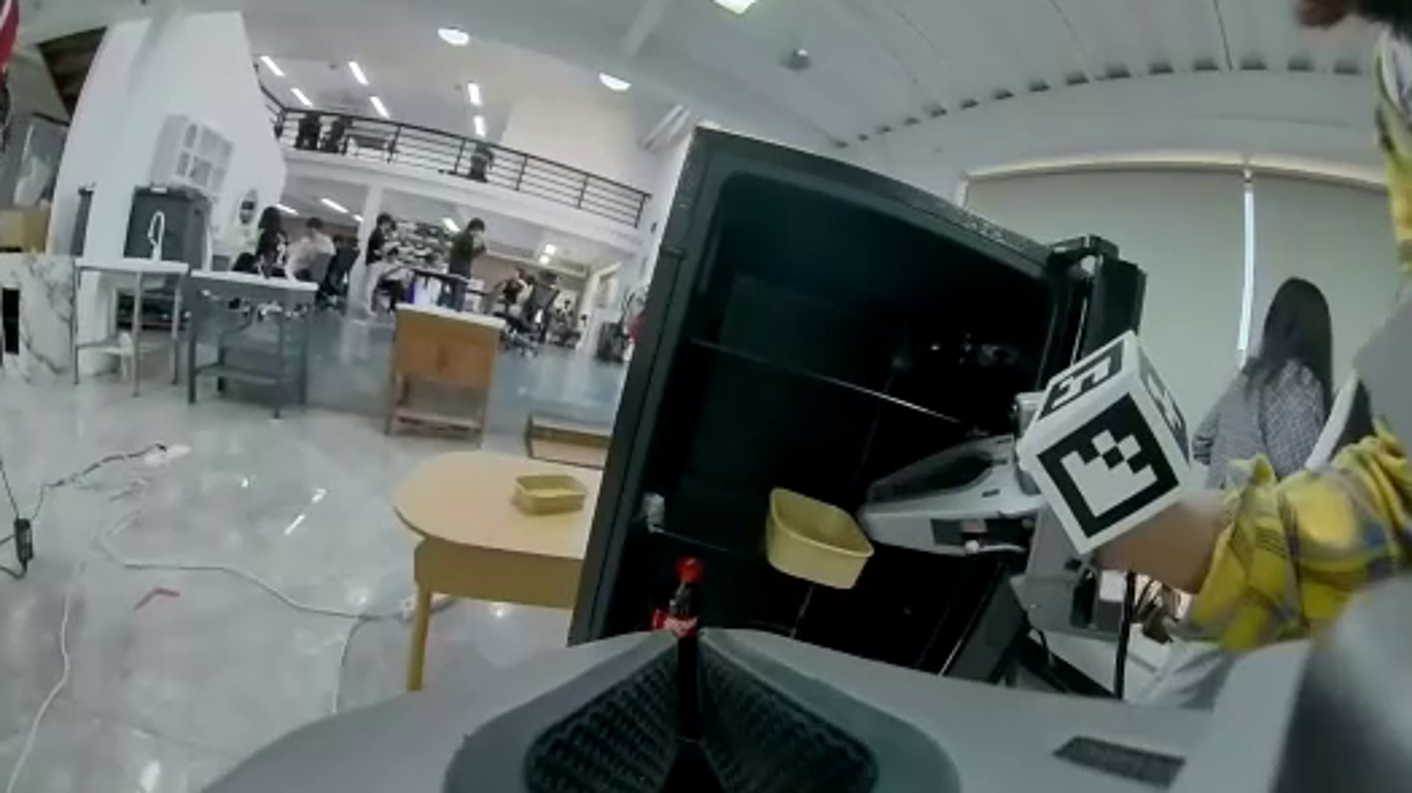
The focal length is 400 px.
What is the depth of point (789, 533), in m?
0.391
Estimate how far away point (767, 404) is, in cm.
56.3
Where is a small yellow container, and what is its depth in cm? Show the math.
Position in the image: (808, 555)
Edge pixels: (766, 524), (865, 559)
Apparent span = √((865 - 766)² + (559 - 524)²) = 105 px
Actual span ≈ 10.5 cm
Distance = focal length × actual span / apparent span = 400 × 10.5 / 105 = 40.0 cm
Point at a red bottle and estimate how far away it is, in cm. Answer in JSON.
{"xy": [681, 611], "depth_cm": 46.5}
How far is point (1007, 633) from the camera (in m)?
0.273
